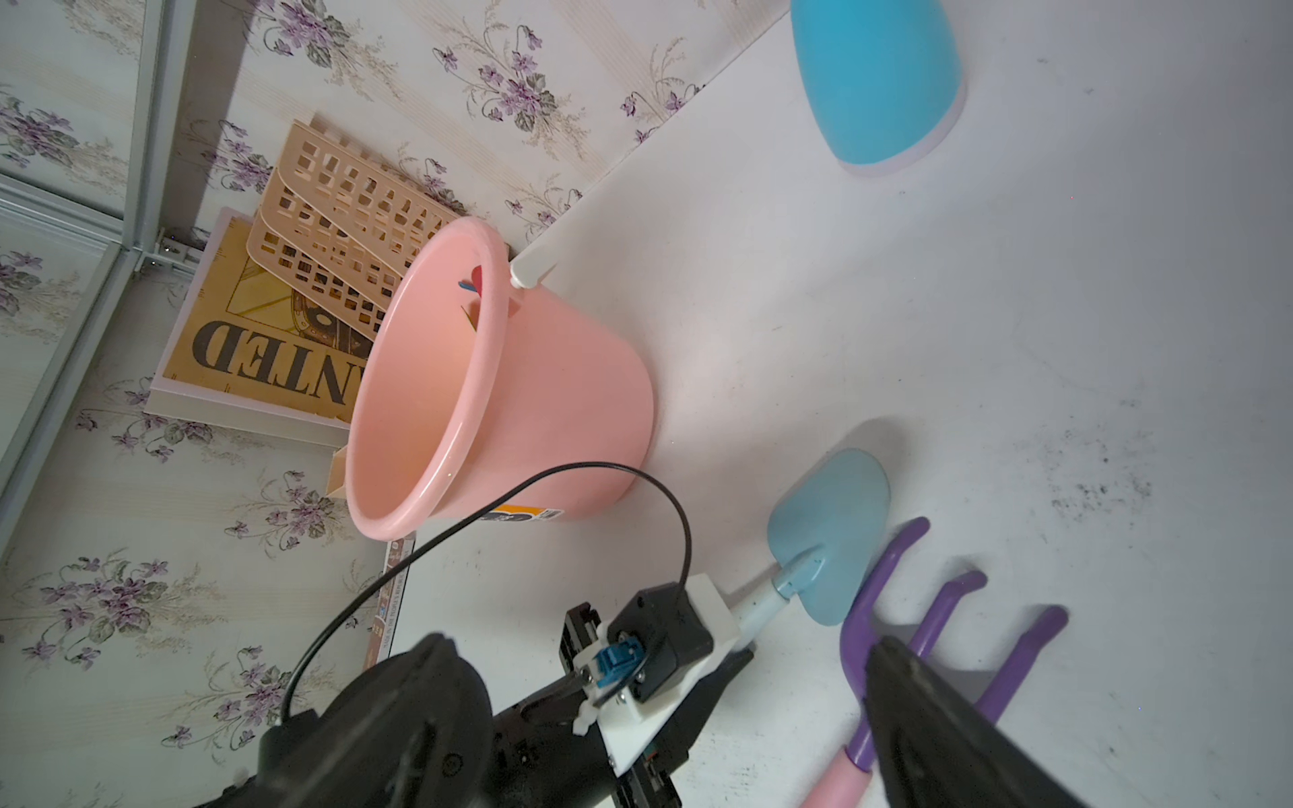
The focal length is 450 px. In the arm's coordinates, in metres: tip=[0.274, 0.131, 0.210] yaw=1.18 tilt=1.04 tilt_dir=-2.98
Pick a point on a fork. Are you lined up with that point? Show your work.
Fork: pixel (942, 615)
Spot straight below the gripper: (912, 617)
Offset right in the picture ≈ 0.019 m
Offset up in the picture ≈ 0.002 m
Picture right, in the arm's axes = (cos(yaw), sin(yaw)) = (cos(1.18), sin(1.18)) = (0.381, 0.925)
Picture up, in the arm's axes = (-sin(yaw), cos(yaw)) = (-0.925, 0.381)
Move = offset right × picture right + offset up × picture up = 0.019 × (0.381, 0.925) + 0.002 × (-0.925, 0.381) = (0.005, 0.018) m
New position = tip + move = (0.274, 0.131) + (0.005, 0.018) = (0.279, 0.149) m
Length of the move = √(0.005² + 0.018²) = 0.019 m
Lined up (within 0.02 m)? 0.019 < 0.02, so yes
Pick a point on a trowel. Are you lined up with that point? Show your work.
Trowel: pixel (829, 531)
Spot straight below the gripper: (912, 617)
Offset right in the picture ≈ -0.036 m
Offset up in the picture ≈ 0.043 m
Picture right, in the arm's axes = (cos(yaw), sin(yaw)) = (cos(1.18), sin(1.18)) = (0.381, 0.925)
Picture up, in the arm's axes = (-sin(yaw), cos(yaw)) = (-0.925, 0.381)
Move = offset right × picture right + offset up × picture up = -0.036 × (0.381, 0.925) + 0.043 × (-0.925, 0.381) = (-0.053, -0.017) m
New position = tip + move = (0.274, 0.131) + (-0.053, -0.017) = (0.221, 0.114) m
Length of the move = √((-0.053)² + (-0.017)²) = 0.056 m
Lined up (within 0.02 m)? 0.056 ≥ 0.02, so no
